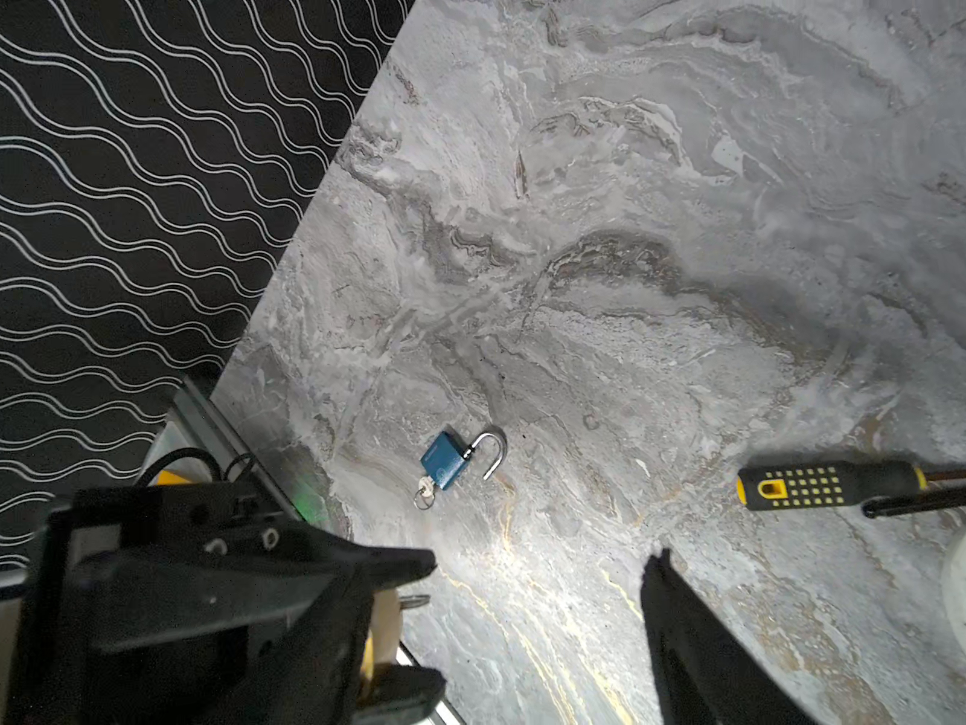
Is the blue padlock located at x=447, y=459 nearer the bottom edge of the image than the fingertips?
no
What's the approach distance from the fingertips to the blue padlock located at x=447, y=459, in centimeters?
approx. 22.6 centimeters
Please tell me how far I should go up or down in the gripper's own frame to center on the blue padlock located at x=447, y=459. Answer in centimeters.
down by 15.8 centimeters
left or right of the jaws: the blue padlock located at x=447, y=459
left
